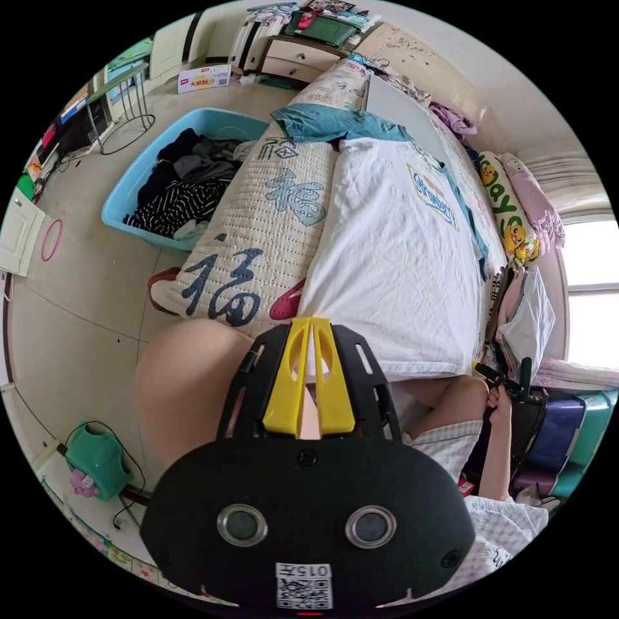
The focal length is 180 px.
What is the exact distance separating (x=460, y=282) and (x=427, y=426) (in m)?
0.380

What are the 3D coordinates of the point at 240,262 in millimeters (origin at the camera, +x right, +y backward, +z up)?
(-76, -182, 57)

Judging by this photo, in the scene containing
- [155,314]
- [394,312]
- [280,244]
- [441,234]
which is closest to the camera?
[280,244]

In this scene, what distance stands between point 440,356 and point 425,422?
239mm

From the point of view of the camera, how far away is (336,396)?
0.071m

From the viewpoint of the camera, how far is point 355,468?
42mm

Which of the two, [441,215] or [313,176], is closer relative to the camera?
[313,176]

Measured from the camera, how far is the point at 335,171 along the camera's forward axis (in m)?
0.228

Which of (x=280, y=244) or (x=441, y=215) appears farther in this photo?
(x=441, y=215)

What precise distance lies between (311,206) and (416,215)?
0.222 m

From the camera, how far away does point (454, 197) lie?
402 millimetres

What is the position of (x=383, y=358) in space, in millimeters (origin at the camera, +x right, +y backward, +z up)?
(105, -246, -62)

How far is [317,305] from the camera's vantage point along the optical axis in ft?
0.665

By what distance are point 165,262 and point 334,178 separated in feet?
2.208

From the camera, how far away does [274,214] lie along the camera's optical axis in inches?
7.71

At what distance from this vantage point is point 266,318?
0.195m

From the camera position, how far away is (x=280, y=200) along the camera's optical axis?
0.653 feet

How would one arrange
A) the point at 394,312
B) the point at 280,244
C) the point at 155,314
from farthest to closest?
the point at 155,314 > the point at 394,312 > the point at 280,244

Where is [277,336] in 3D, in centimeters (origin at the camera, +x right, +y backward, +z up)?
(-1.9, -10.3, -1.2)

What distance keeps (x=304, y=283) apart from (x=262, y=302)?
52mm

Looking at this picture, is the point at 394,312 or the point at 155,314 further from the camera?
the point at 155,314

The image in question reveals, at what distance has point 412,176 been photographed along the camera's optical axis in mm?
302

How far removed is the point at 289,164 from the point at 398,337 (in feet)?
0.988
